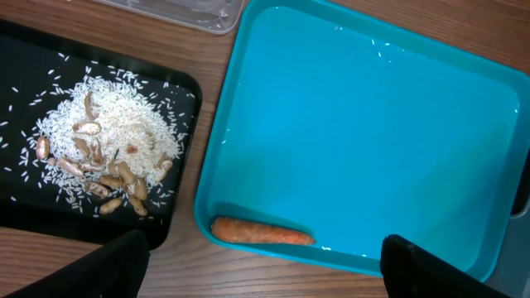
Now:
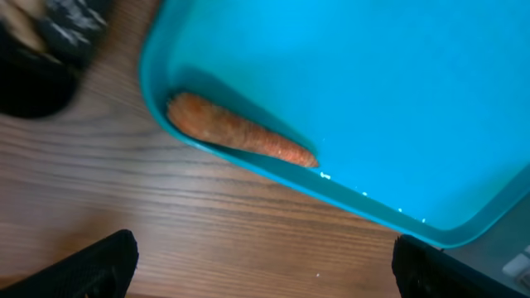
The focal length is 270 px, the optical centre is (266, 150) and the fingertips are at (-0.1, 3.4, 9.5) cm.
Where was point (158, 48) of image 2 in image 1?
[201, 197]
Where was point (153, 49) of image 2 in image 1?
[198, 198]
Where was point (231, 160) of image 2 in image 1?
[255, 251]
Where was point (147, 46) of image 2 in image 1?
[195, 198]
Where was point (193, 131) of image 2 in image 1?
[227, 238]
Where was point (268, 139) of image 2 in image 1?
[274, 232]
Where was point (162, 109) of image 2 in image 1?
[209, 230]
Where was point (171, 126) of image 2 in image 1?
[214, 238]
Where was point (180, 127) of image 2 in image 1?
[219, 238]
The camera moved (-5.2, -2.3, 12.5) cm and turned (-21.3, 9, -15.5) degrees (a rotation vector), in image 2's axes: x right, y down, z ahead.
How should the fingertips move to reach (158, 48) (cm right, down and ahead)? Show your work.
Same point in image 1: (201, 197)
Lens distortion: small, but the parallax is too slight for a reliable depth
Depth ≈ 16.4 cm
Right of the camera = (x - centre x) * depth / focal length = (158 - 266) * 16.4 / 270 = -6.6 cm
Down from the camera = (y - centre y) * depth / focal length = (48 - 150) * 16.4 / 270 = -6.2 cm
Offset = (right, down, depth) - fingertips = (-6.6, -6.2, 16.4) - (-0.1, 3.4, 9.5) = (-6.5, -9.6, 6.9) cm
If I closed now, would that point be between the fingertips? no
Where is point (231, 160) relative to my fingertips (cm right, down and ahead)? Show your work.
Same point in image 1: (255, 251)
Lens distortion: small
Corrected for the turn = (255, 251) rotated by (21.3, -9, 15.5) degrees = (201, 136)
Disparity in x = 201 - 231 = -30 px
Pixels from centre = 201 - 266 = -65 px
Depth = (focal length * move right - pixels from centre * move ahead) / disparity = (270 * (-5.2) - (-65) * 12.5) / (-30) = (-1404 - (-812.5)) / (-30) = -591.5 / (-30) = 19.7 cm
Right of the camera = (x - centre x) * depth / focal length = (231 - 266) * 19.7 / 270 = -2.6 cm
Down from the camera = (y - centre y) * depth / focal length = (160 - 150) * 19.7 / 270 = 0.7 cm
Offset = (right, down, depth) - fingertips = (-2.6, 0.7, 19.7) - (-0.1, 3.4, 9.5) = (-2.5, -2.7, 10.2) cm
If I closed now, would that point be between the fingertips? no
